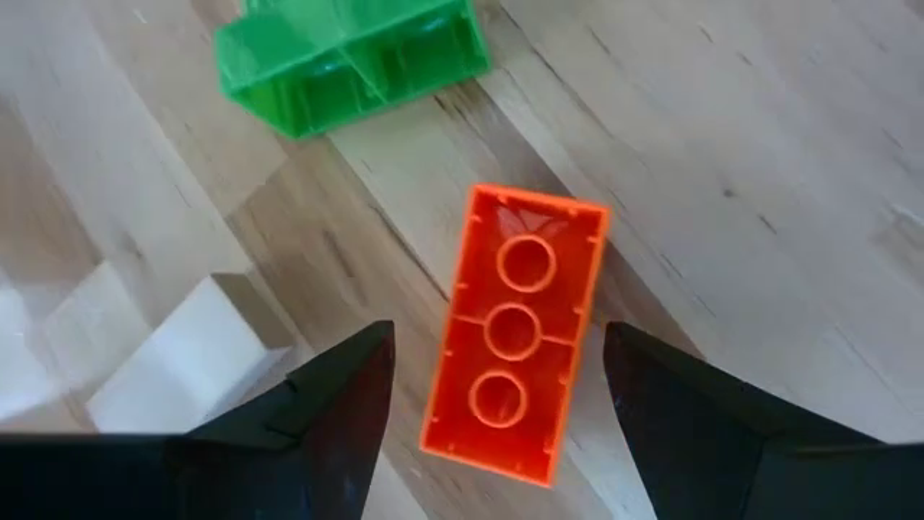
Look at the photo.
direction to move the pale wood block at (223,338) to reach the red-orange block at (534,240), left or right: right
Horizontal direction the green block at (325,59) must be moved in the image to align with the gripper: right.
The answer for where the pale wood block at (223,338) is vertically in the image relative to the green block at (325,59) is down.
